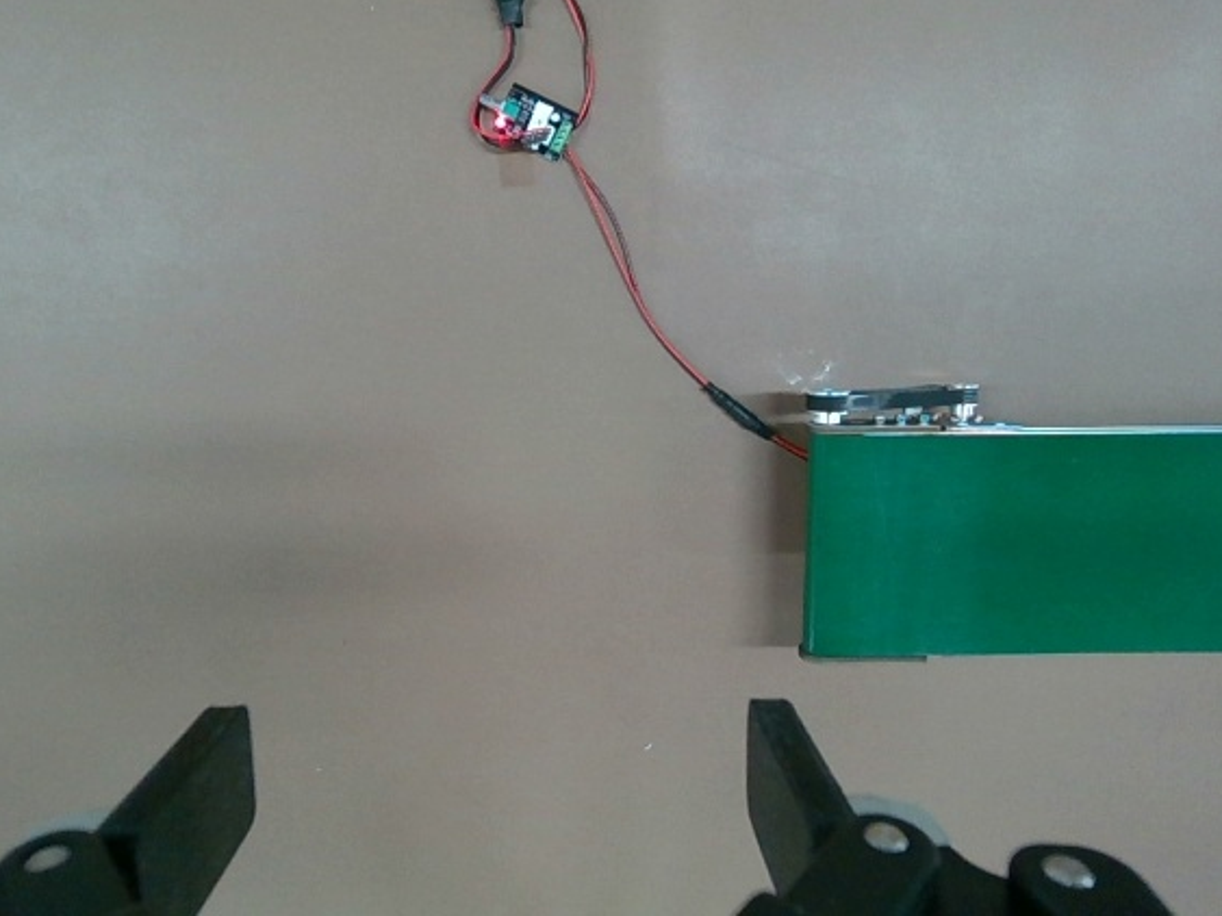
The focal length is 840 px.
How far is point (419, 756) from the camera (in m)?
0.636
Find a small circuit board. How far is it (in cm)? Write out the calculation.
Pixel: (530, 118)
Edges: (497, 104), (567, 139)
Apparent span = sqrt((567 - 497)^2 + (139 - 104)^2) = 78 px
Real span ≈ 5.2 cm
Depth = focal length * real span / apparent span = 840 * 5.2 / 78 = 56.0 cm
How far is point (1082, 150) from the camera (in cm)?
57.3
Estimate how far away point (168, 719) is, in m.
0.633
